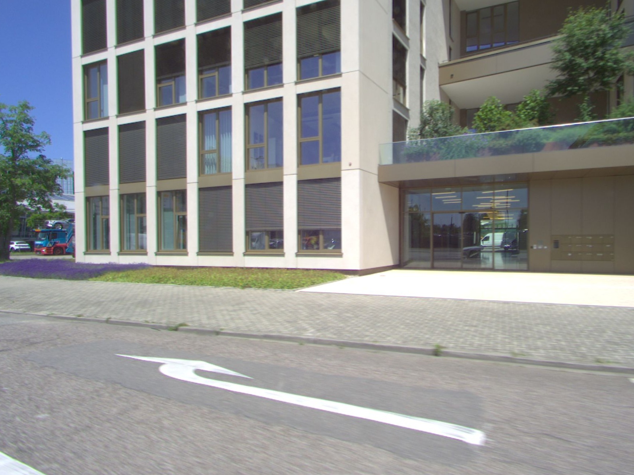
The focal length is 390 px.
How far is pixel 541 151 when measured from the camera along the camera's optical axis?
49.6 ft

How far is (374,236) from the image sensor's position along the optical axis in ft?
54.2

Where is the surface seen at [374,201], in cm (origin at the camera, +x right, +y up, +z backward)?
(246, 146, -1654)

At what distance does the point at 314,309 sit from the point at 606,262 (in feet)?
43.6

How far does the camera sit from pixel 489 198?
17289 mm

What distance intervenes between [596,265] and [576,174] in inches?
145

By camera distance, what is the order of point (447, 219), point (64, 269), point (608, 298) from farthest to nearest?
point (447, 219)
point (64, 269)
point (608, 298)

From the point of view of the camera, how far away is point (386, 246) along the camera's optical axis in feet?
57.7

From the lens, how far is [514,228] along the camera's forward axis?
55.1ft

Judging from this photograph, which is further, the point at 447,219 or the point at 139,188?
the point at 447,219

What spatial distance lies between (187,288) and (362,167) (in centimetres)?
788

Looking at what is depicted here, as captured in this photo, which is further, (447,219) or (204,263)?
(447,219)

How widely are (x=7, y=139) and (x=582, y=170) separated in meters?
35.7

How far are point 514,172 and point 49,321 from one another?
592 inches

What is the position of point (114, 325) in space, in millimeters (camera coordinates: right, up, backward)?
(-4077, -1702, -8084)

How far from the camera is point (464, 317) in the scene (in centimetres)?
762

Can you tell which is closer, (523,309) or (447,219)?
(523,309)

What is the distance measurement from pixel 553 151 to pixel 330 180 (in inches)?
333

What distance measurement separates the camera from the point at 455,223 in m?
28.3

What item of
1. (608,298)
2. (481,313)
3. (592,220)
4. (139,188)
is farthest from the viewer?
(139,188)

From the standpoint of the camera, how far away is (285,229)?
1693 cm

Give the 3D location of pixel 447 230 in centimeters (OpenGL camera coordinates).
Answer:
(936, 49, -2745)

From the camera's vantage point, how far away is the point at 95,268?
1720 cm
